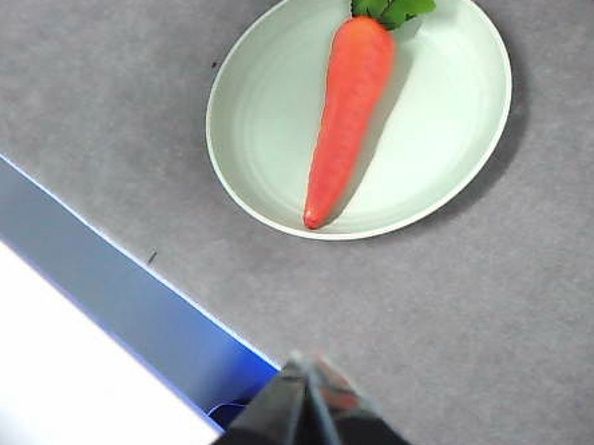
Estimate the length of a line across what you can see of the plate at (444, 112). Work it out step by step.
True size ≈ 20.0 cm
Opposite edges: (208, 98), (507, 118)
Size in pixels = √((507 - 208)² + (118 - 98)²) = 300 px
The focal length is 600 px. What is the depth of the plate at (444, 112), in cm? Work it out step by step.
Depth = focal length · true size / size in pixels = 600 · 20.0 / 300 = 40.0 cm
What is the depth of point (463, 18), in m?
0.402
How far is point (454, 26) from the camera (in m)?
0.409
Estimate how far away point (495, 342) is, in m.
0.343
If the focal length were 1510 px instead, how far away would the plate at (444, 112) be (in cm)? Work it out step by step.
Depth = focal length · true size / size in pixels = 1510 · 20.0 / 300 = 100.7 cm
